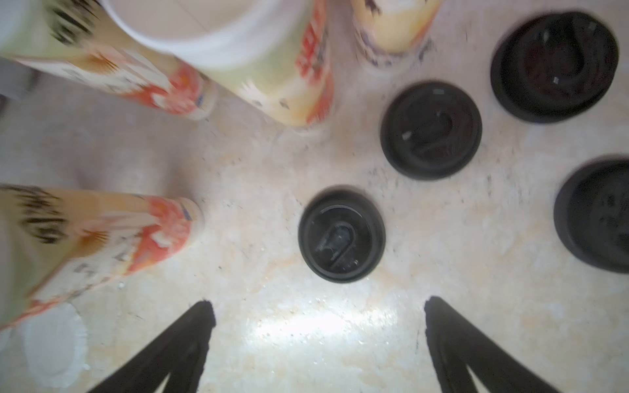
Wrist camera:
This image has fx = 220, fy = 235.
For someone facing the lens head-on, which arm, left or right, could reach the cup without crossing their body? right
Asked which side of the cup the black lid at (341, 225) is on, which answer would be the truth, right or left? right
